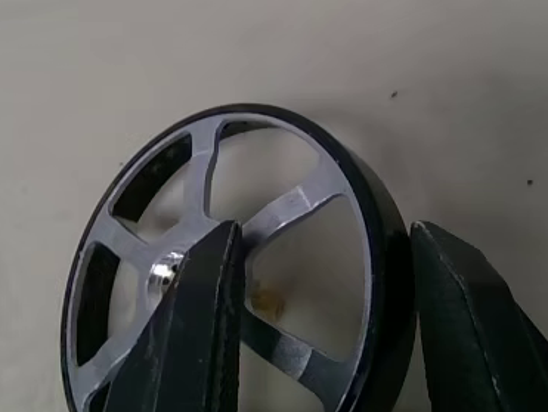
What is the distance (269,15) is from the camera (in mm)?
160

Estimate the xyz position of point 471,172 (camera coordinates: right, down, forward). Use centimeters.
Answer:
(4.1, -0.7, 12.0)

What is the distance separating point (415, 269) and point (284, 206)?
0.024m

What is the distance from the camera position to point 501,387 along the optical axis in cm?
6.8

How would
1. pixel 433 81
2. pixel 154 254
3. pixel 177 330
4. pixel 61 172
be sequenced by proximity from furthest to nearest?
pixel 61 172
pixel 433 81
pixel 154 254
pixel 177 330

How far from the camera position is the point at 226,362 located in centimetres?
7.4

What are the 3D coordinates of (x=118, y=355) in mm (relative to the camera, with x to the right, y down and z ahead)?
(-27, 26, 105)

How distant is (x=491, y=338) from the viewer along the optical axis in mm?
73

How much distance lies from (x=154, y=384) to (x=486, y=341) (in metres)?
0.040

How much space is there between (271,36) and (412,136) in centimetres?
5.3

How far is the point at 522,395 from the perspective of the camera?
0.068 m

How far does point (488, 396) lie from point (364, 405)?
0.065ft

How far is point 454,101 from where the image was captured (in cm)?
12.9

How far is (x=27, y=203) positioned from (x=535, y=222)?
5.00 inches

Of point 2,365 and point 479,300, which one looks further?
point 2,365

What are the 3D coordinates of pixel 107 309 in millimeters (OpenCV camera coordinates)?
(-35, 21, 122)

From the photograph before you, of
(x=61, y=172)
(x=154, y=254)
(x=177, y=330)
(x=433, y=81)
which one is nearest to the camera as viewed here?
(x=177, y=330)

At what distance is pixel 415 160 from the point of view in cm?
12.5

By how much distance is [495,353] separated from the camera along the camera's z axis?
0.071 m

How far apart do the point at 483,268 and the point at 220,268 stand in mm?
36

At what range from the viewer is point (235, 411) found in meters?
0.081
